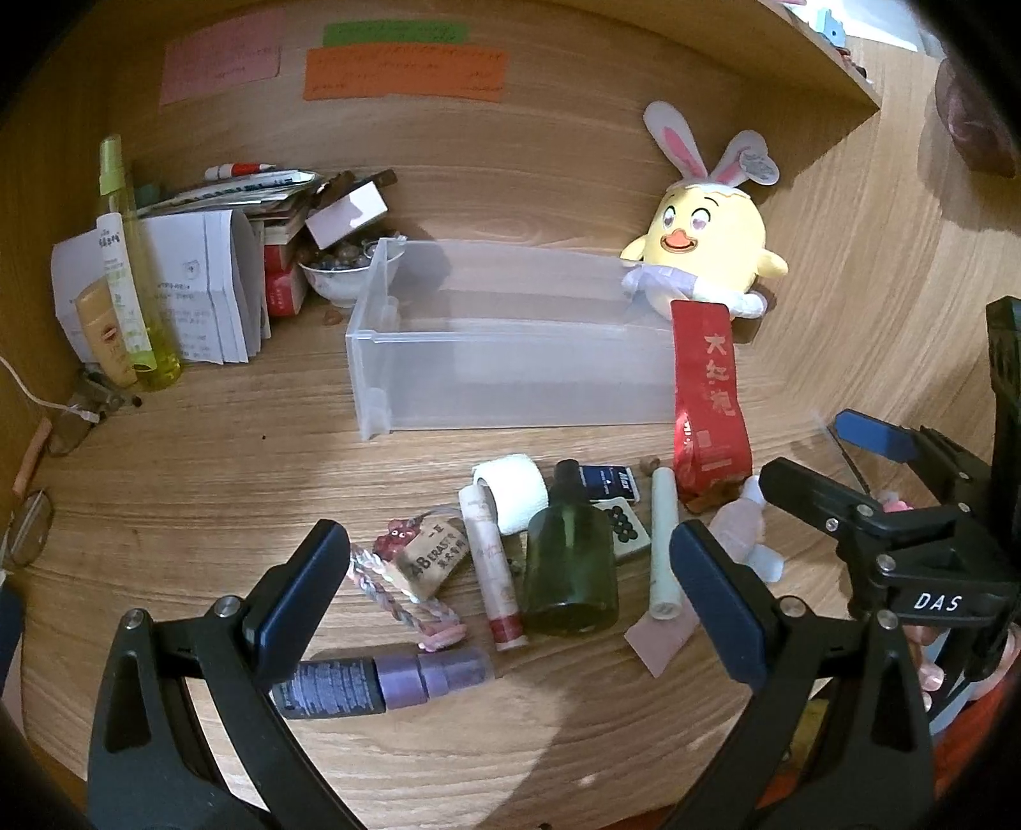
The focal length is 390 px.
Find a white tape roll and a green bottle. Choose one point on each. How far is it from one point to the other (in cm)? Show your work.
White tape roll: pixel (515, 482), depth ~ 18.4 cm
Green bottle: pixel (568, 565), depth ~ 14.6 cm
Gap across the image ~ 3.4 cm
Depth gap = 18.4 - 14.6 = 3.8 cm
Distance = sqrt(gap across the image**2 + depth gap**2) = sqrt(3.4**2 + 3.8**2) = 5.1 cm
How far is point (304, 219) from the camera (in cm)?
29.9
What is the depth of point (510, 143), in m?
0.352
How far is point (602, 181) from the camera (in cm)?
39.8
